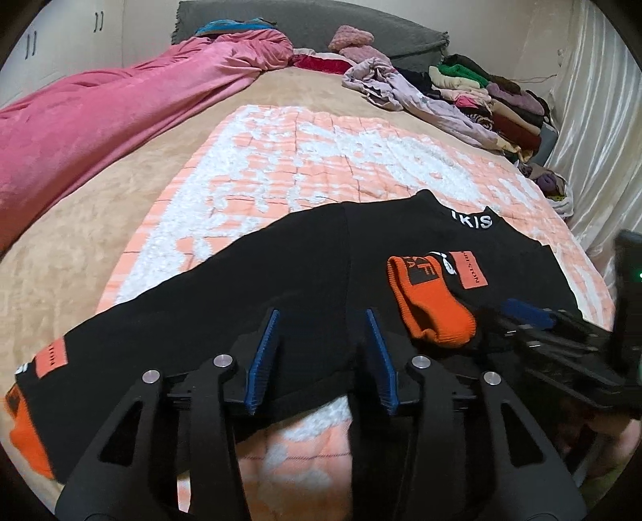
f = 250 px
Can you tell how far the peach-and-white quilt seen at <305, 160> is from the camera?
13.1 in.
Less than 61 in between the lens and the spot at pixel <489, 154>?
Yes.
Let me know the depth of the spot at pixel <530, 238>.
12.3 in.
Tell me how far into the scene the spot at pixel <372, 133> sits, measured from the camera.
18.3 in.
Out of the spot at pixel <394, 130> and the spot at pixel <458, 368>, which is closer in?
The spot at pixel <458, 368>.
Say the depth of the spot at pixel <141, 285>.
6.5 in.
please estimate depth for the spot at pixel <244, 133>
15.0 in.
